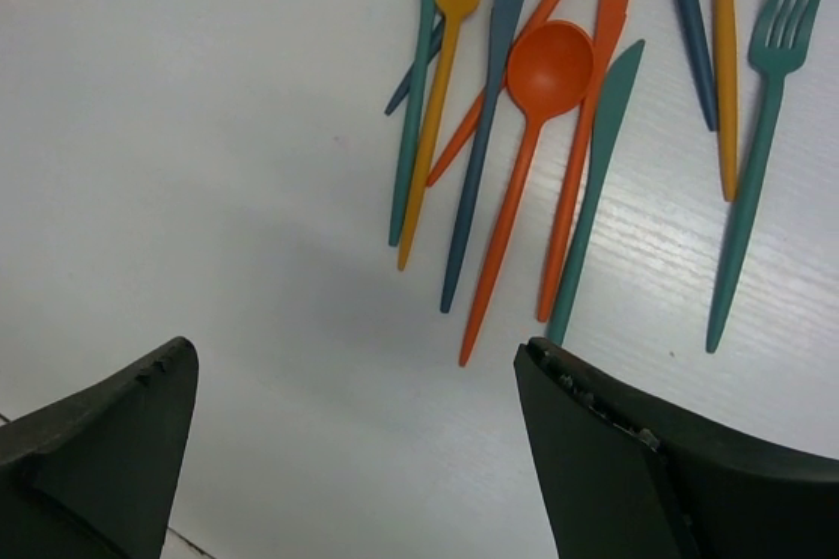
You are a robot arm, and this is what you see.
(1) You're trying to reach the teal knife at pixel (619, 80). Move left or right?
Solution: right
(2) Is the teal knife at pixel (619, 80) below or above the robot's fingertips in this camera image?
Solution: above
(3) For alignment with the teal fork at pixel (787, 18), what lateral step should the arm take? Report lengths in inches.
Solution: 7.5 right
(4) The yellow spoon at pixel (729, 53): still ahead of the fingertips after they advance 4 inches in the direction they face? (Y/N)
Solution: Y
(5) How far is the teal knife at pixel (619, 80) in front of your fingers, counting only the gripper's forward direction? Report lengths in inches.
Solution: 6.6
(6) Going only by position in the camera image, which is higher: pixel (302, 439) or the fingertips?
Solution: the fingertips
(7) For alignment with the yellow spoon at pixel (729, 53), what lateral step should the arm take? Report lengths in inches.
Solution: 6.6 right
